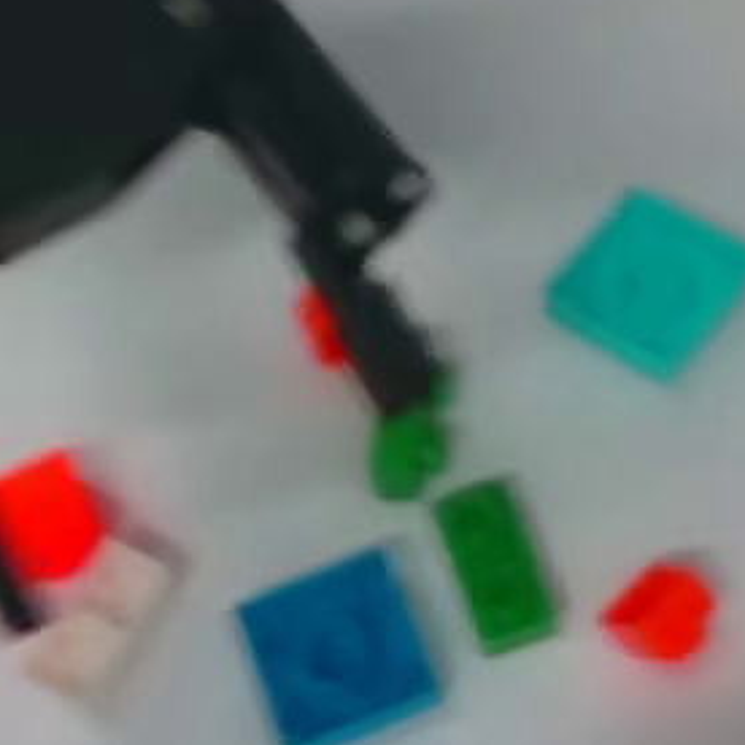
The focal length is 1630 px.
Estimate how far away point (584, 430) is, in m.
0.329
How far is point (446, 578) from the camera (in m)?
0.321
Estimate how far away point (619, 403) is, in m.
0.331
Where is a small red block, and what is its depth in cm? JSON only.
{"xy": [662, 614], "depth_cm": 29.6}
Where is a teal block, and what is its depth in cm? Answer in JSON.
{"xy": [657, 282], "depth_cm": 33.4}
